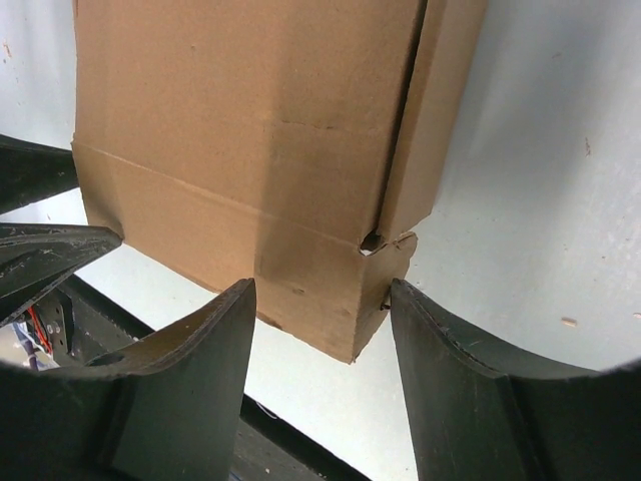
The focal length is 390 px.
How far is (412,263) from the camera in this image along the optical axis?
0.186m

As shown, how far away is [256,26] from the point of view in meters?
0.130

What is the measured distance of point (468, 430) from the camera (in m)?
0.067

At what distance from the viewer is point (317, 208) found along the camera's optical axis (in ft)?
0.429

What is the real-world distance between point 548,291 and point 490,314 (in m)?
0.026

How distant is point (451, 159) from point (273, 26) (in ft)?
0.284

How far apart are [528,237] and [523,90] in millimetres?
56

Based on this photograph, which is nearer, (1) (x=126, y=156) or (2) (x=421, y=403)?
(2) (x=421, y=403)

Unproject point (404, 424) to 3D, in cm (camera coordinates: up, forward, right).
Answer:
(-9.9, 21.4, 4.3)

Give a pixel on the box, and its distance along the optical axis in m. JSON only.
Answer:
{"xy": [251, 131], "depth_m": 0.139}

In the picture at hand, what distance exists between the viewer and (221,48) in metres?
0.140

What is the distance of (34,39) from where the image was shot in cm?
31.3

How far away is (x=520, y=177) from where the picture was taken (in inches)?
5.96

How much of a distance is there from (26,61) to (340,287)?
1.197 feet

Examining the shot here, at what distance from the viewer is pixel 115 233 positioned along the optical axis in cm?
21.1

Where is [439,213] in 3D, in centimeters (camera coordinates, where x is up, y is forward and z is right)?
(1.3, 17.3, 5.0)

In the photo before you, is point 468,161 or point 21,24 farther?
point 21,24

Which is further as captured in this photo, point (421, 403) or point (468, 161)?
point (468, 161)
